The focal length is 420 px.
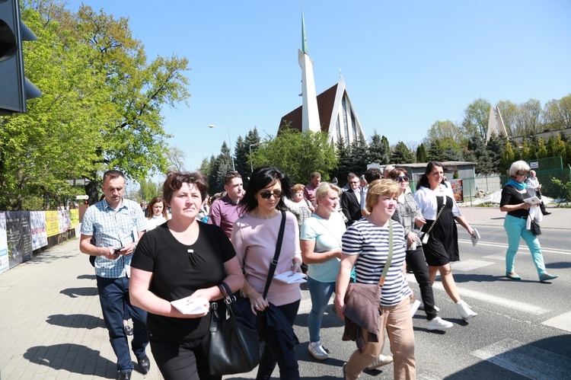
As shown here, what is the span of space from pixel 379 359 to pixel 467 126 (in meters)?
83.8

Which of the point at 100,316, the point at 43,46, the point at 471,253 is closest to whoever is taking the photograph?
the point at 100,316

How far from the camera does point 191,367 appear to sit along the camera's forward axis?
249cm

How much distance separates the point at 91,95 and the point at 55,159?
4027 mm

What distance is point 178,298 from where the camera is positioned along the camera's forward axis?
242 cm

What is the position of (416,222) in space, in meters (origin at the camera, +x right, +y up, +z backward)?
(1.55, -0.39, -4.96)

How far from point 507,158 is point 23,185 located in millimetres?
42295

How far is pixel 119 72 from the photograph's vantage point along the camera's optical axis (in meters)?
26.8

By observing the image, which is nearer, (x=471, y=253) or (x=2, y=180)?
(x=471, y=253)

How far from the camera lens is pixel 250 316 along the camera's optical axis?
2.93 m

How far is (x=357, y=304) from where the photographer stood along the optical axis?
303 cm

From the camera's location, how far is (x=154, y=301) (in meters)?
2.35

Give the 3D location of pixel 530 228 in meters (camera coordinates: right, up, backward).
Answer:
(3.78, -0.60, -6.49)

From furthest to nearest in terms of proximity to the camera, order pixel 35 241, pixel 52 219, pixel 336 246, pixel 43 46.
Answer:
pixel 52 219, pixel 35 241, pixel 43 46, pixel 336 246

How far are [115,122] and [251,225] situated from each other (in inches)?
869

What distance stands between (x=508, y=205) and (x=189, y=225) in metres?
5.77

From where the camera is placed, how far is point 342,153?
54.6 metres

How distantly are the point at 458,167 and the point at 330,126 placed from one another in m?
33.0

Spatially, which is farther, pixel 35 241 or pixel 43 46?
pixel 35 241

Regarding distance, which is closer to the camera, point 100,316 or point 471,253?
point 100,316

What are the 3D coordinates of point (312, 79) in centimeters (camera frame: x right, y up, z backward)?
(482, 1969, -7488)

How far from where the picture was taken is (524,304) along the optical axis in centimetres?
554

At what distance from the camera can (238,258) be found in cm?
314
